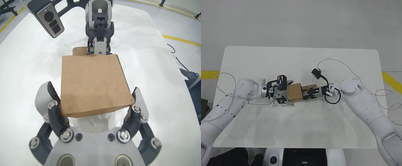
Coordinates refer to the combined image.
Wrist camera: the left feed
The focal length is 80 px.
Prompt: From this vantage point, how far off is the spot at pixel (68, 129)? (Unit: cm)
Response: 6.1 cm.

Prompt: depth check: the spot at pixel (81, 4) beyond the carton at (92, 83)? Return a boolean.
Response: True

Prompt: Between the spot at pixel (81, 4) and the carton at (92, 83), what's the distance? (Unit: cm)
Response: 18.7 cm.

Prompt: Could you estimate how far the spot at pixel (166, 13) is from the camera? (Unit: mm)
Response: 1769 mm.

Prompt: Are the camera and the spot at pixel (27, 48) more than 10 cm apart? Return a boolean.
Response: True

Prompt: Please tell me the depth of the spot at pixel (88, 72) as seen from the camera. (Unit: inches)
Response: 3.9 in.

